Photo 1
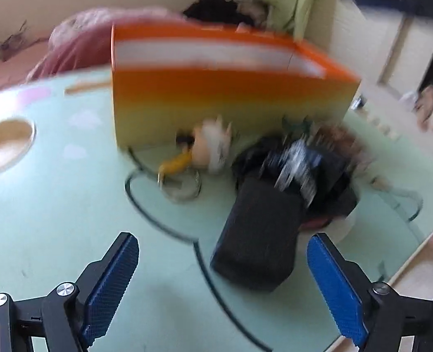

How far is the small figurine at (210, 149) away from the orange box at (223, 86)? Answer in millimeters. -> 52
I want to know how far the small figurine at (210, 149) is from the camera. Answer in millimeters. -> 170
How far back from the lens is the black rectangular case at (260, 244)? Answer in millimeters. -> 120
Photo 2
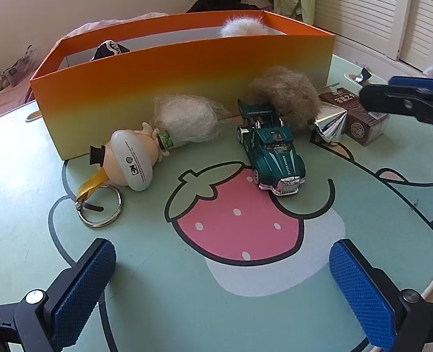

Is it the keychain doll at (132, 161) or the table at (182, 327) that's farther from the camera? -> keychain doll
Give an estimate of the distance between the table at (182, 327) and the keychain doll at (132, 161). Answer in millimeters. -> 83
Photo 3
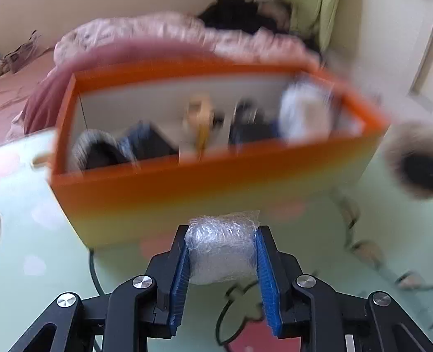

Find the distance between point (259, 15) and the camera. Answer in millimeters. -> 1041
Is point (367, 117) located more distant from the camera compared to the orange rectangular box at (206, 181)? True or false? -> True.
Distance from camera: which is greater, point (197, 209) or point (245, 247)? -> point (197, 209)
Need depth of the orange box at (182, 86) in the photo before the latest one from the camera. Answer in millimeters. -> 165
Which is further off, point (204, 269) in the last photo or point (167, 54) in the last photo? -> point (167, 54) in the last photo
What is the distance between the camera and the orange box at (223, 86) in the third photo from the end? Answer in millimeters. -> 184
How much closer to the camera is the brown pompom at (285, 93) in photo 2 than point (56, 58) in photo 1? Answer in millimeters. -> 162
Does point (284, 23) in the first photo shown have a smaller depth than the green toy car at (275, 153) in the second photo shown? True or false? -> False.
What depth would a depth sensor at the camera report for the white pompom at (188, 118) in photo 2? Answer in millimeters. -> 147
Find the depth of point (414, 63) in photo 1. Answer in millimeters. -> 721
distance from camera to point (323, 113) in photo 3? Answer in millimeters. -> 196
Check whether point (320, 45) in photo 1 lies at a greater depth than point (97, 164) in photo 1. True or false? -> True.
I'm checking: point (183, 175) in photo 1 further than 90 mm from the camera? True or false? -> True.
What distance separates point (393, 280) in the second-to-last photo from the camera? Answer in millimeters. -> 99
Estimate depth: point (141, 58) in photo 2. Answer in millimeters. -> 141
